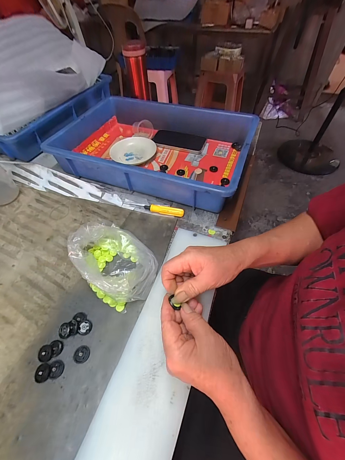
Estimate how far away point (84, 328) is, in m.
0.286
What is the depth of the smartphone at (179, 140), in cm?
56.6
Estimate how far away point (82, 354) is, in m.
0.266
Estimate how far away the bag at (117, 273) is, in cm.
32.7
